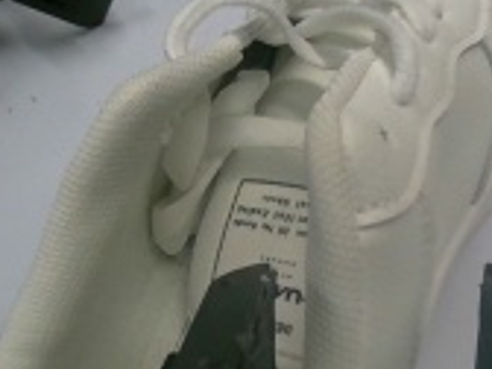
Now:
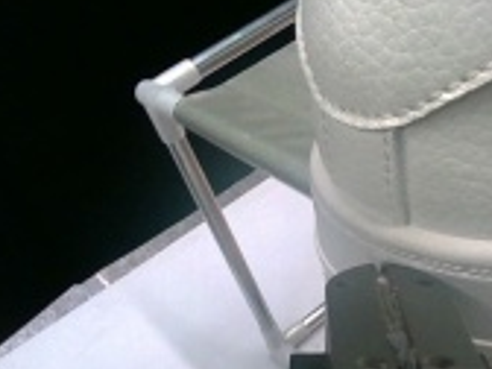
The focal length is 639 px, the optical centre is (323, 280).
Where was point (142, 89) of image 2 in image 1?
out of view
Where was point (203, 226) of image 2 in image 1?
out of view
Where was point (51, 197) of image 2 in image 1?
out of view
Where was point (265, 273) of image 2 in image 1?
out of view
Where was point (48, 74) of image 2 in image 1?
out of view
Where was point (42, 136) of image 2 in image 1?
out of view
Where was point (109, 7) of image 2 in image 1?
out of view
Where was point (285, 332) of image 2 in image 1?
out of view
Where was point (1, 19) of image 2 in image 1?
out of view
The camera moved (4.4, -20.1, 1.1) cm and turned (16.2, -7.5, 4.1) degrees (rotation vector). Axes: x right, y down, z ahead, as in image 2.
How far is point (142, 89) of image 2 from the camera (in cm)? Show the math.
Same point in image 1: out of view, so can't triangulate
Estimated depth ≈ 28.4 cm
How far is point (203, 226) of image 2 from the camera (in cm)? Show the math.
Same point in image 1: out of view, so can't triangulate
Estimated depth ≈ 52.4 cm
